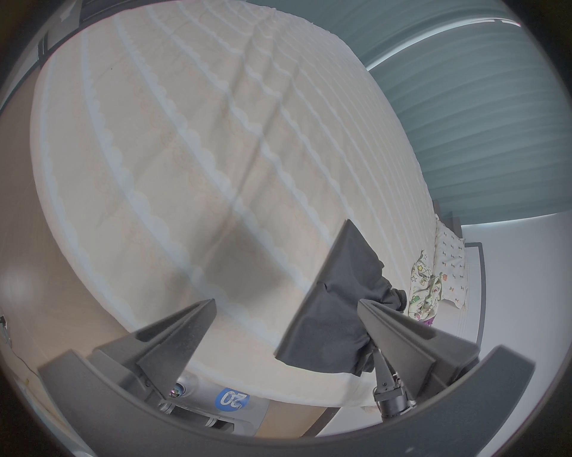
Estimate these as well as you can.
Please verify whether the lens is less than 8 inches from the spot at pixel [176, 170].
Yes.
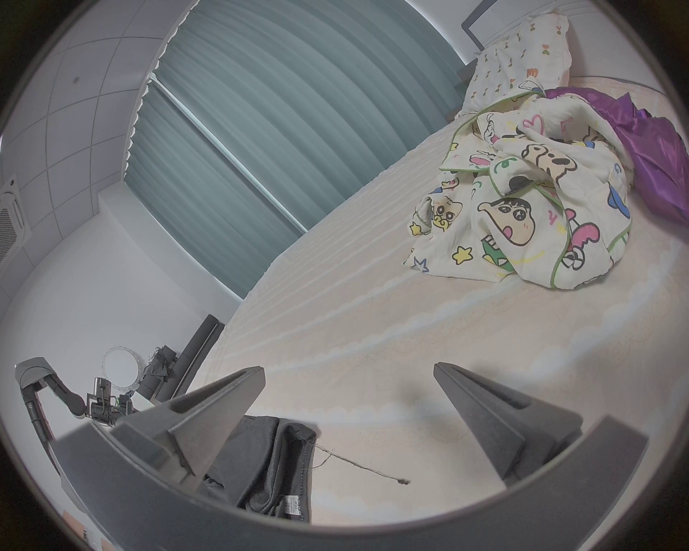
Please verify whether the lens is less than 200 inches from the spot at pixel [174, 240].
Yes.
